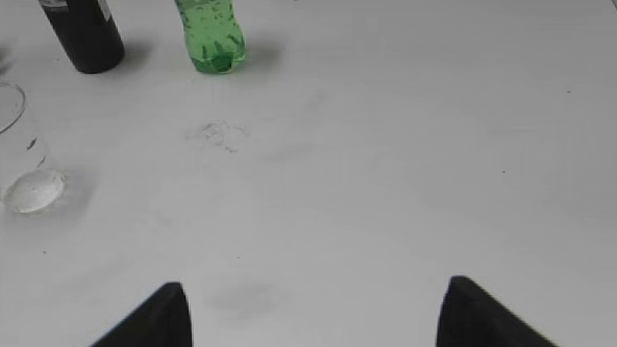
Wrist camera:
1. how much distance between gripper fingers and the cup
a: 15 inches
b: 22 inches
a
